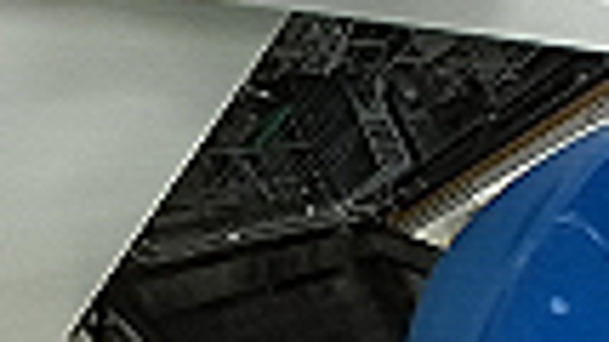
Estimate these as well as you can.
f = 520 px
[INFO] farther item, pixel 264,322 vs pixel 332,105: pixel 332,105
[INFO] range pixel 589,276 to pixel 332,105 (metres): 0.707
[INFO] viewer distance to pixel 298,116 (metres): 0.937
[INFO] pixel 236,270 camera depth (metres): 0.747
[INFO] range to pixel 281,316 (metres): 0.762
